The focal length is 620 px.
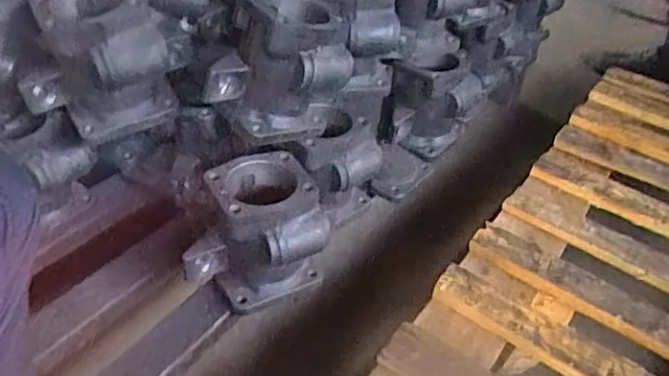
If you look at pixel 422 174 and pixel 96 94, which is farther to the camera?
pixel 422 174

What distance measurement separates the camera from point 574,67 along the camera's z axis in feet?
5.21

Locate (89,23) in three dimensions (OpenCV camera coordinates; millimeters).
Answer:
(-239, -161, 603)

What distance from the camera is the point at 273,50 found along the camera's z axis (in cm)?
63.8

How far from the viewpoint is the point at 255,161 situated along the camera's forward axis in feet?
2.22

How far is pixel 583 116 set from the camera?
105.5cm

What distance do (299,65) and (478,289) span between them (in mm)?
333

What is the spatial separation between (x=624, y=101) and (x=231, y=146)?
0.74m

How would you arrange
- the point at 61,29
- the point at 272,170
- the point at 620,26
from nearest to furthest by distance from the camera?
the point at 61,29, the point at 272,170, the point at 620,26

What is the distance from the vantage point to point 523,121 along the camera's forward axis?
48.20 inches

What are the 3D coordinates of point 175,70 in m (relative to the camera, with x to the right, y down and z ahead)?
(-0.182, -0.135, 0.707)

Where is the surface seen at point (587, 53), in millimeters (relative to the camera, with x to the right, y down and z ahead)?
(639, -339, 1560)

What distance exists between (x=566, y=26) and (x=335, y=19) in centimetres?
119.9

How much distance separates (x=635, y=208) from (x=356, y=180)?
41.5cm

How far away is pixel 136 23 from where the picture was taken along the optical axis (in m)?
0.61

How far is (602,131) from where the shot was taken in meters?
1.04

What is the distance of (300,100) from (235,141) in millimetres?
99

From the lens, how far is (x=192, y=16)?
806mm

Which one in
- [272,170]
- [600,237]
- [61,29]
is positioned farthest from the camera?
[600,237]

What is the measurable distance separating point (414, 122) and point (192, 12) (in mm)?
342

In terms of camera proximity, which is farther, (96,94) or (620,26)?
(620,26)

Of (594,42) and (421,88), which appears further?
(594,42)

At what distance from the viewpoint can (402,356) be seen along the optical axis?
656mm
